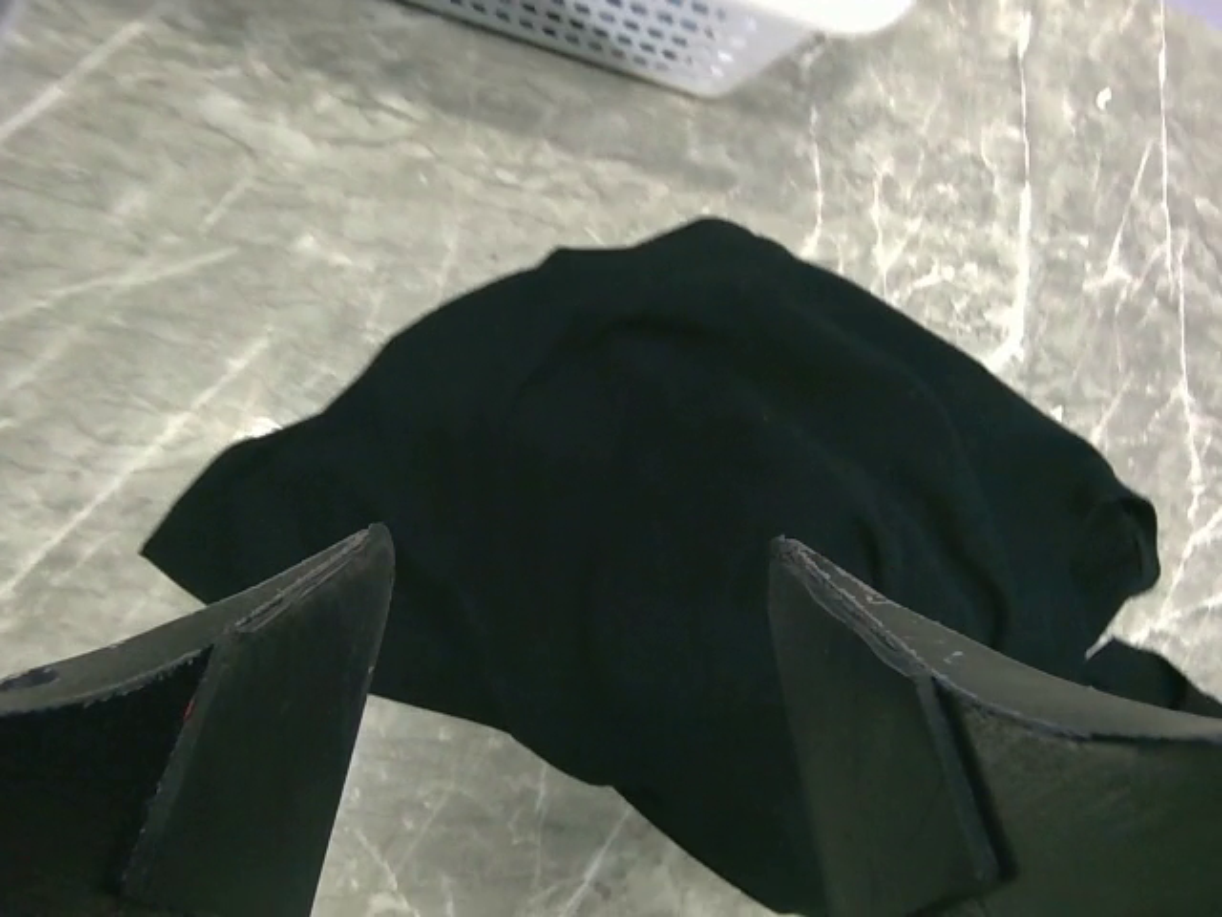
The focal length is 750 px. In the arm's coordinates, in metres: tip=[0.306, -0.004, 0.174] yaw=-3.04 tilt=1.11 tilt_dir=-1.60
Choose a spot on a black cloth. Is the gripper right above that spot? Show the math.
Black cloth: pixel (583, 447)
Where the gripper would land: (493, 587)
Error right in the picture: about 0.034 m
Error up in the picture: about 0.057 m
Picture right, in the arm's axes = (cos(yaw), sin(yaw)) = (cos(-3.04), sin(-3.04)) = (-0.995, -0.101)
Picture up, in the arm's axes = (-sin(yaw), cos(yaw)) = (0.101, -0.995)
Move = error right * picture right + error up * picture up = 0.034 * (-0.995, -0.101) + 0.057 * (0.101, -0.995) = (-0.028, -0.060) m
New position = tip + move = (0.306, -0.004) + (-0.028, -0.060) = (0.278, -0.064) m
Length of the move = sqrt((-0.028)^2 + (-0.060)^2) = 0.066 m
Lined up (within 0.02 m)? 0.066 >= 0.02, so no
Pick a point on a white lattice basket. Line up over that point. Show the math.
White lattice basket: pixel (694, 46)
Where the gripper would land: (493, 587)
Error right in the picture: about 0.069 m
Error up in the picture: about 0.224 m
Picture right, in the arm's axes = (cos(yaw), sin(yaw)) = (cos(-3.04), sin(-3.04)) = (-0.995, -0.101)
Picture up, in the arm's axes = (-sin(yaw), cos(yaw)) = (0.101, -0.995)
Move = error right * picture right + error up * picture up = 0.069 * (-0.995, -0.101) + 0.224 * (0.101, -0.995) = (-0.046, -0.230) m
New position = tip + move = (0.306, -0.004) + (-0.046, -0.230) = (0.260, -0.234) m
Length of the move = sqrt((-0.046)^2 + (-0.230)^2) = 0.235 m
Already lined up (within 0.02 m)? 0.235 >= 0.02, so no
